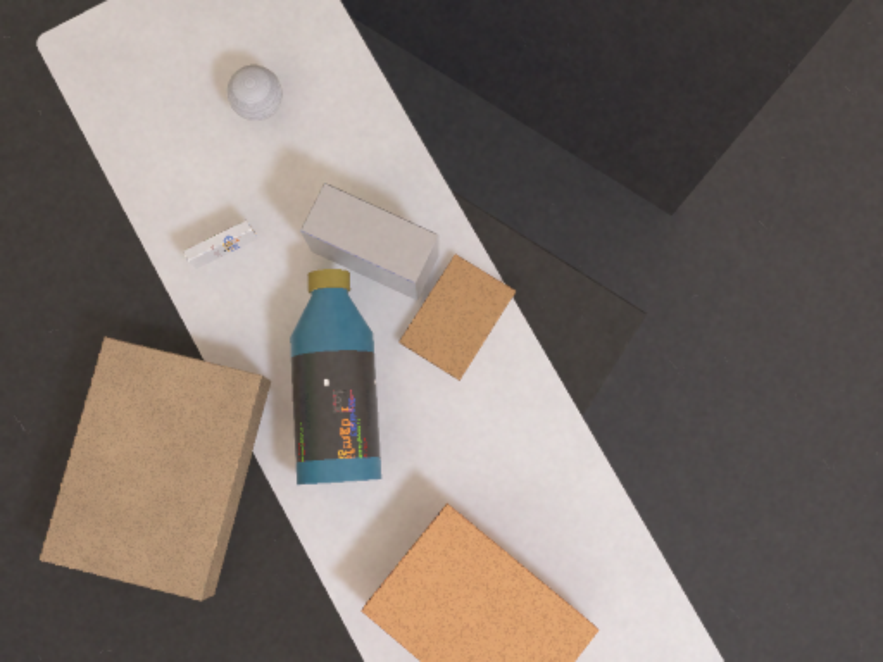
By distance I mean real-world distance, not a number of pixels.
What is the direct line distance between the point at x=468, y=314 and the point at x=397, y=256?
Around 3.2 inches.
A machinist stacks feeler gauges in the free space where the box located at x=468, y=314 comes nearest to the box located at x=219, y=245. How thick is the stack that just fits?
Around 5.1 inches.
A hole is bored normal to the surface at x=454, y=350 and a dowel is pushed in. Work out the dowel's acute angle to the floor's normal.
Around 0 deg.
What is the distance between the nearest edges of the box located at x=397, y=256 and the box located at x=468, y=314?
Around 0.2 inches.
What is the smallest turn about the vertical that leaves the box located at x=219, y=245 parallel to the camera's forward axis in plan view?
Around 64 deg.
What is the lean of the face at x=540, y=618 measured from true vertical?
Around 90 deg.
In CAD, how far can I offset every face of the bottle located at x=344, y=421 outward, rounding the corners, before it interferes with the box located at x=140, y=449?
Around 0.7 inches.
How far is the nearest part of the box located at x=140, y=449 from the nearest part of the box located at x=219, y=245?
Around 2.6 inches.
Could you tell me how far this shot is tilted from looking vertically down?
Around 8 deg.
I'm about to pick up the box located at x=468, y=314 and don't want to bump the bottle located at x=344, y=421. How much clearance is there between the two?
Around 0.8 inches.
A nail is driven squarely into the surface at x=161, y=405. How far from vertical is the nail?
Around 0 deg.
